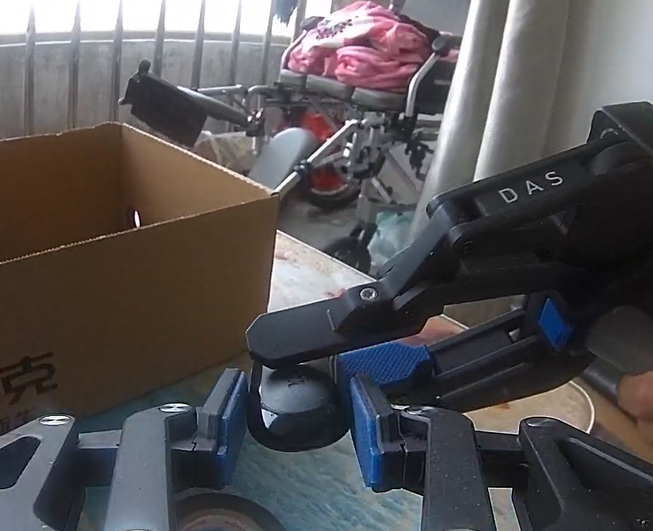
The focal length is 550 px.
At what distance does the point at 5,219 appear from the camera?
1.247 feet

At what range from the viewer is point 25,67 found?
1321 mm

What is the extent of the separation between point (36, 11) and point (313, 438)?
1574 millimetres

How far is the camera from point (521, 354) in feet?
0.589

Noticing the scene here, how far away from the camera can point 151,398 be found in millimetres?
295

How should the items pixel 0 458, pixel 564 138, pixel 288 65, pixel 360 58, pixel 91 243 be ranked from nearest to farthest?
pixel 0 458 → pixel 91 243 → pixel 564 138 → pixel 360 58 → pixel 288 65

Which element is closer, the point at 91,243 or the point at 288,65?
the point at 91,243

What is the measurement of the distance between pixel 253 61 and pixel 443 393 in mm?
1767

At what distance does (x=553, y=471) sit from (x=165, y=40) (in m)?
1.722

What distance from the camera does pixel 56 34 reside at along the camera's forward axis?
1334 millimetres

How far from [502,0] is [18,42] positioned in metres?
1.260

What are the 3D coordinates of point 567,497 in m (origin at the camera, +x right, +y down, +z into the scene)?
(0.034, 0.033, 0.067)

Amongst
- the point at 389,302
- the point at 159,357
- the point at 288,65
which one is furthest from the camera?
the point at 288,65

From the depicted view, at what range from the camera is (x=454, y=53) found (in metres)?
1.210

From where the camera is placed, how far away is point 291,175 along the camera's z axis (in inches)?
42.27

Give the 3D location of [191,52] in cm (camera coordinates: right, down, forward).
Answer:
(-42.3, -67.6, 161.5)

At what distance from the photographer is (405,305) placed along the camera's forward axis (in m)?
0.143

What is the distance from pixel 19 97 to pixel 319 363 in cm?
157.0

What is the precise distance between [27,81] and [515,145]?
129.8 cm

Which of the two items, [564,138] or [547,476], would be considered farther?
[564,138]

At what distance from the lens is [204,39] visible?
1622 mm

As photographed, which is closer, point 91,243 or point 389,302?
point 389,302

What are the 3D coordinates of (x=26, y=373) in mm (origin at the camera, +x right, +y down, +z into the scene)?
(-140, 52, 228)
